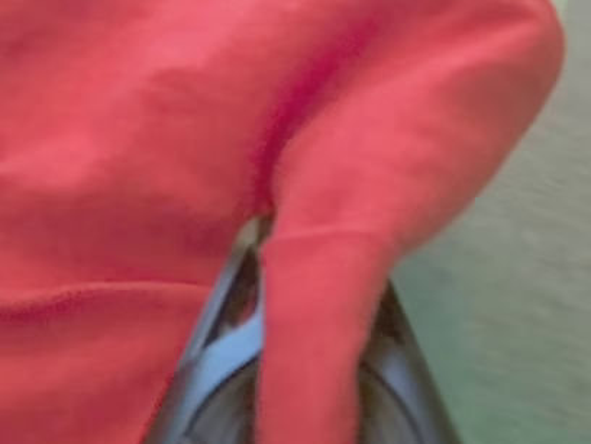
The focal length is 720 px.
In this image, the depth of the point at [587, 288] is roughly 0.184 metres.
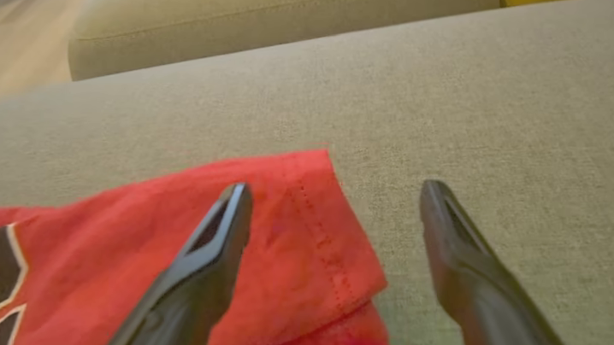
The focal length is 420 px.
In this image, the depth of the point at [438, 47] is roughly 0.275 metres.
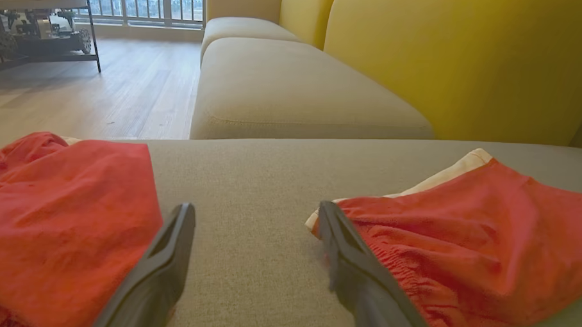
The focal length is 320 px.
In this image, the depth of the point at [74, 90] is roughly 1.511 metres.
